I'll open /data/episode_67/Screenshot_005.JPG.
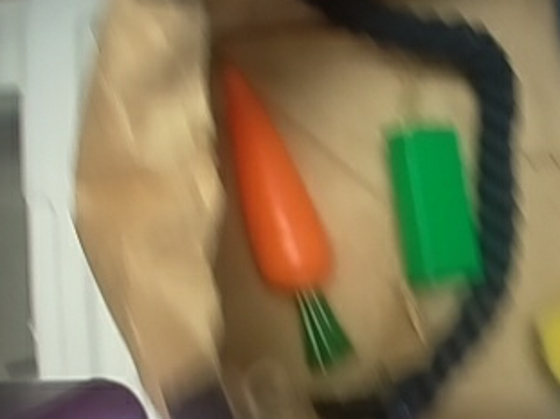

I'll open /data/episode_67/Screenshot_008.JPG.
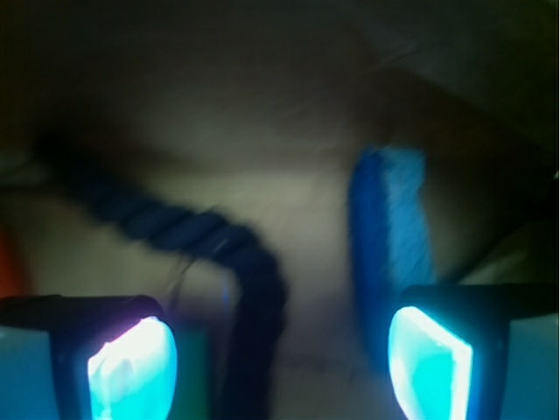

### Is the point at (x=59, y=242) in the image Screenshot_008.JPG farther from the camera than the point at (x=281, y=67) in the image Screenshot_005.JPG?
No

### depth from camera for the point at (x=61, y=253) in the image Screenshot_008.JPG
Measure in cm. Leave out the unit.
10.8

